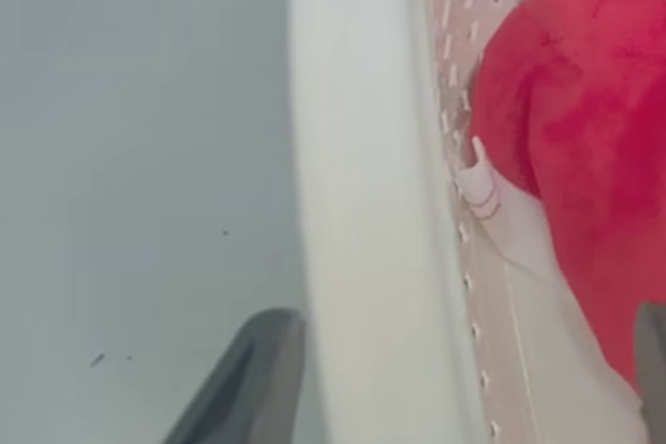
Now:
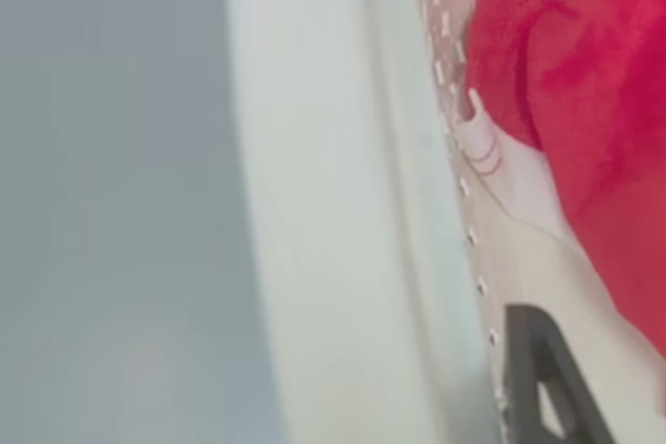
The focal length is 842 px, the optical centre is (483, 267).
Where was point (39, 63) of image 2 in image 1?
out of view
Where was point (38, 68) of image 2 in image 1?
out of view
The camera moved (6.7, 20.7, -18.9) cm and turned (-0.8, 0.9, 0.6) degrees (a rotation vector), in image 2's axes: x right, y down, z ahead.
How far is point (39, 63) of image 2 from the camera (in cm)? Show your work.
In image 1: out of view, so can't triangulate
Estimated depth ≈ 28.1 cm
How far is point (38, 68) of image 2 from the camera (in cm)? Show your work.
In image 1: out of view, so can't triangulate
Estimated depth ≈ 28.0 cm
